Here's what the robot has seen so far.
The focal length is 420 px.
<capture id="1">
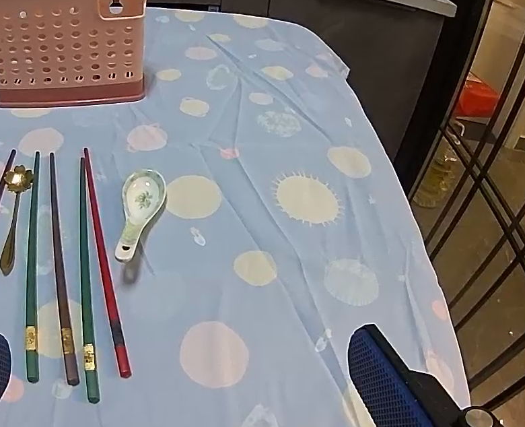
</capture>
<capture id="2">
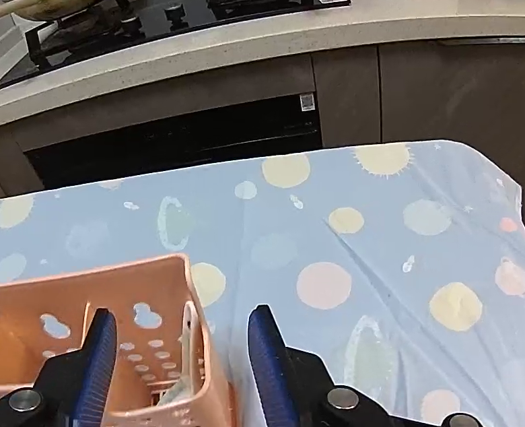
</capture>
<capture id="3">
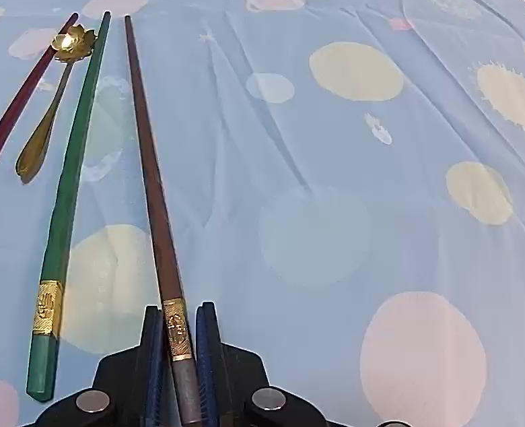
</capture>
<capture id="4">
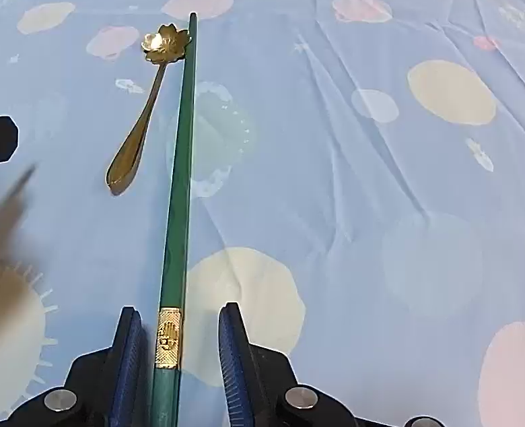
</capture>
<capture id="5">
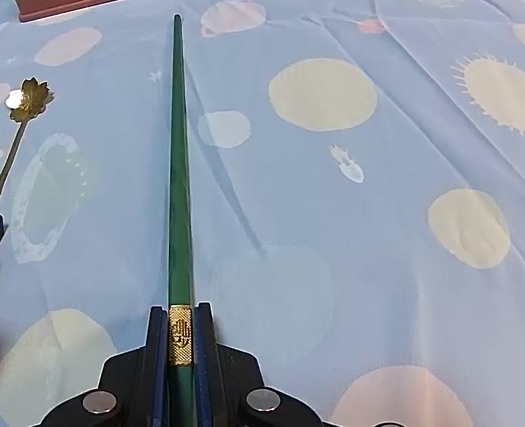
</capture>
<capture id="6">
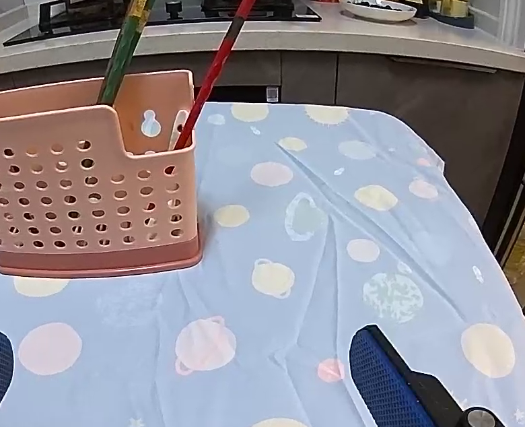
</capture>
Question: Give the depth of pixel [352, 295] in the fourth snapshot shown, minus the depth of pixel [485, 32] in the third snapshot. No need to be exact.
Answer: -128 millimetres.

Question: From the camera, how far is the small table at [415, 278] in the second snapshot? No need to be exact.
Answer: 334 millimetres.

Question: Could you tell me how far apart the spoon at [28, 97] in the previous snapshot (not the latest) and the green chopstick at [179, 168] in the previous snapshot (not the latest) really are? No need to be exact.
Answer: 110 millimetres.

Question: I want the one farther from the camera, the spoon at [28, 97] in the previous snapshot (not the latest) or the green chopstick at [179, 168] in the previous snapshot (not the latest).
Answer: The spoon.

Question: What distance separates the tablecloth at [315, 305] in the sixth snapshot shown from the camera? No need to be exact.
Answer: 308 millimetres.

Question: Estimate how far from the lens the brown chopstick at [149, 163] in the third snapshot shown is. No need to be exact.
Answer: 162 millimetres.

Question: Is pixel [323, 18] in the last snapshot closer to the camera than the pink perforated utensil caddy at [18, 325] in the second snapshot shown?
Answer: No.

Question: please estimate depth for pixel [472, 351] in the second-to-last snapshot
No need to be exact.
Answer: 113 millimetres.

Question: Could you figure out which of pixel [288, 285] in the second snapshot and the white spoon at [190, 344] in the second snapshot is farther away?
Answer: Pixel [288, 285] in the second snapshot.

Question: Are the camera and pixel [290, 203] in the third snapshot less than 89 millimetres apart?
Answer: No.

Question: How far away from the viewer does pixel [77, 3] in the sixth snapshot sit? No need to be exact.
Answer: 942 millimetres.

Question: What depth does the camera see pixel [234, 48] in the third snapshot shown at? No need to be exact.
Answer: 216 millimetres.

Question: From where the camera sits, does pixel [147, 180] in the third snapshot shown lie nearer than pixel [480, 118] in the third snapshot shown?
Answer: Yes.

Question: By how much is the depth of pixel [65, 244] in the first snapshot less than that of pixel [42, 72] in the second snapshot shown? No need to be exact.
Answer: 422 millimetres.

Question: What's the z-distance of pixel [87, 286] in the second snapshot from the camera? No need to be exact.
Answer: 198 millimetres.

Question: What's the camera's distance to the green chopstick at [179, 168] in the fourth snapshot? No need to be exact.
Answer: 162 millimetres.

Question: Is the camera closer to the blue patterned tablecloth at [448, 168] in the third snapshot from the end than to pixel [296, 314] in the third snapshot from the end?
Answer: No.

